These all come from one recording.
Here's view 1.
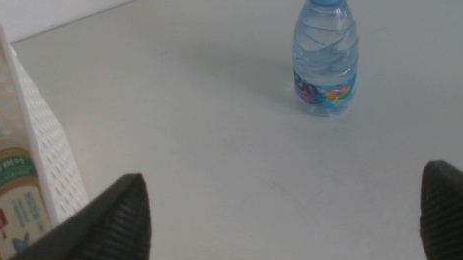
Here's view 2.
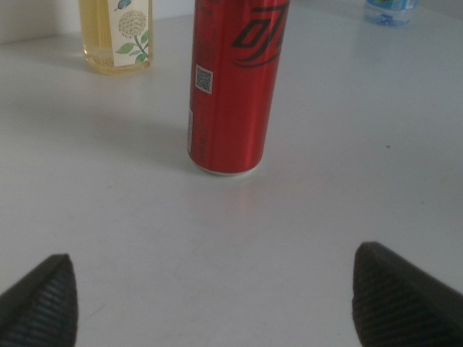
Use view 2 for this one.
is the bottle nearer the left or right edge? left
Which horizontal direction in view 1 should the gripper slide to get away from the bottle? left
